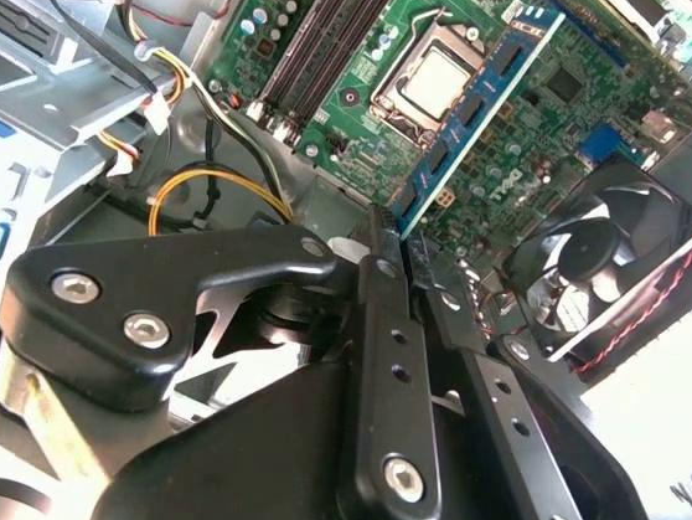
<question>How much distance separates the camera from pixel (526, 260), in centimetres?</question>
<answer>Around 29.7 cm</answer>
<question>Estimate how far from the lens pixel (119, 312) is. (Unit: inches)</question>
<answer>Around 3.0 in</answer>
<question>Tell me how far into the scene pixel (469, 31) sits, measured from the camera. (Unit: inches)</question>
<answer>Around 11.3 in</answer>
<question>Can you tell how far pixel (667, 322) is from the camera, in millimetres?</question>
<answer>Around 208 mm</answer>
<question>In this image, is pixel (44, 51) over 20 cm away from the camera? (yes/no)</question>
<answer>Yes</answer>
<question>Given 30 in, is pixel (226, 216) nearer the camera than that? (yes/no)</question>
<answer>Yes</answer>
